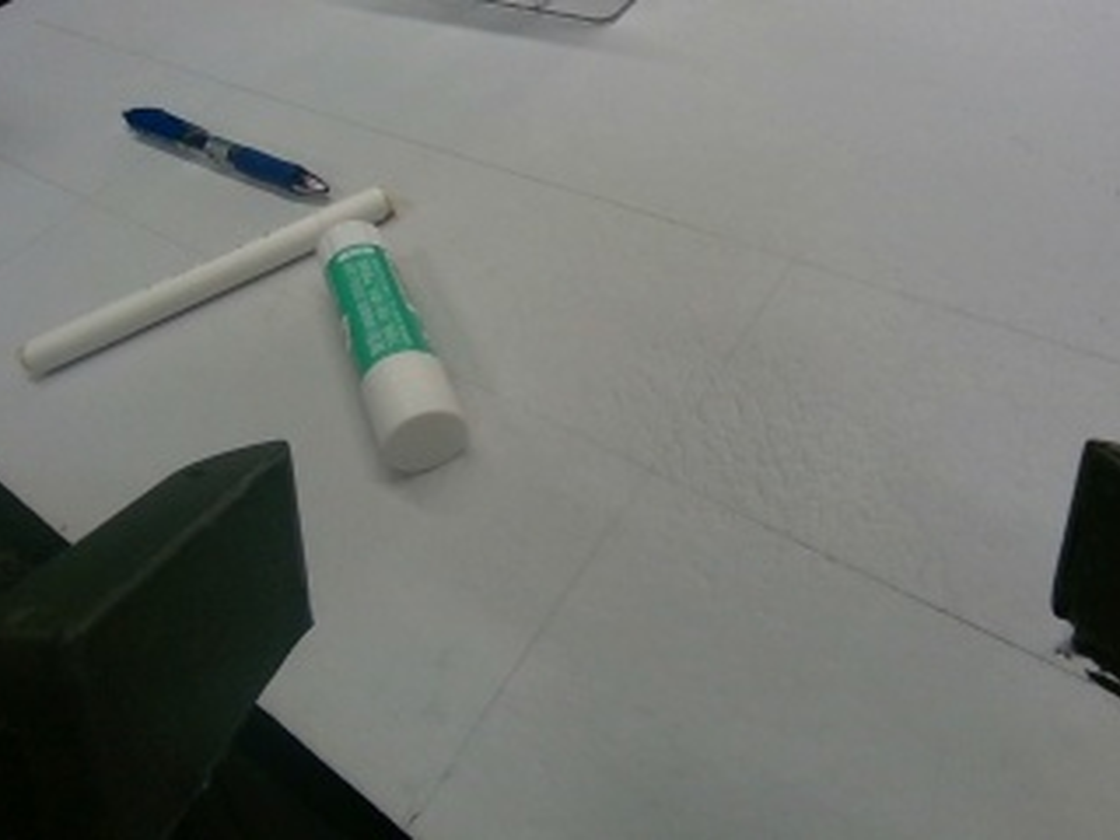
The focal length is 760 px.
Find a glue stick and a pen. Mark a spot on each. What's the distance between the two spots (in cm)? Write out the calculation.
Glue stick: at (411, 404), depth ≈ 21.3 cm
Pen: at (162, 127), depth ≈ 35.6 cm
Difference across the image ≈ 20.4 cm
Depth difference = 35.6 − 21.3 = 14.3 cm
Straight-line distance = √(difference across the image² + depth difference²) = √(20.4² + 14.3²) = 24.9 cm
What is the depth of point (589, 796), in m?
0.174
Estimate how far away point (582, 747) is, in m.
0.180
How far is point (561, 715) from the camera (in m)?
0.185
